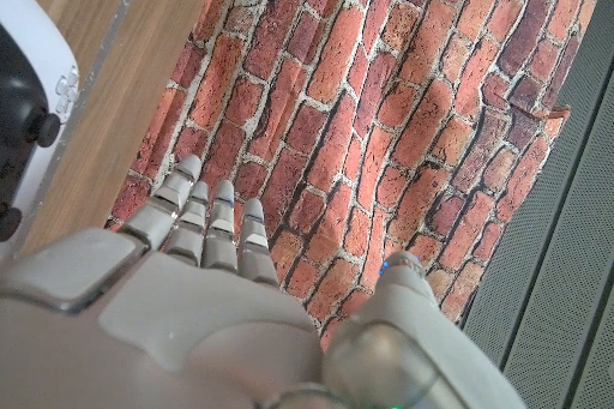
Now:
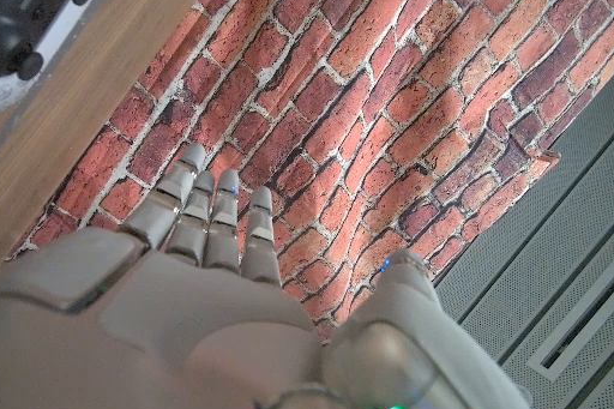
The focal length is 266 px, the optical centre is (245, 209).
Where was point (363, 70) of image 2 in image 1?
[344, 90]
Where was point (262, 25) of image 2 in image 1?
[235, 82]
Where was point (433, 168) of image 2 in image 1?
[444, 160]
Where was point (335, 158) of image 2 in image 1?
[341, 182]
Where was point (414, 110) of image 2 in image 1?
[405, 111]
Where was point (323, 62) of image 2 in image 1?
[302, 97]
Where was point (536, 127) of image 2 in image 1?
[534, 88]
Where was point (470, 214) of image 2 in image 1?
[499, 193]
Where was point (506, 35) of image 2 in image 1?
[472, 16]
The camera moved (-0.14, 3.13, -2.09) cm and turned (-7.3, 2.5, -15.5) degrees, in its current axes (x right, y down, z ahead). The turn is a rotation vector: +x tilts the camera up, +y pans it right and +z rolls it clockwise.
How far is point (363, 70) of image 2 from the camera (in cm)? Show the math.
In image 1: (344, 90)
Lens distortion: small, but non-square pixels can throw off triangulation
Estimated depth ≈ 54.4 cm
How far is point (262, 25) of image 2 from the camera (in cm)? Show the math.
In image 1: (235, 82)
Lens distortion: small, but non-square pixels can throw off triangulation
Estimated depth ≈ 53.0 cm
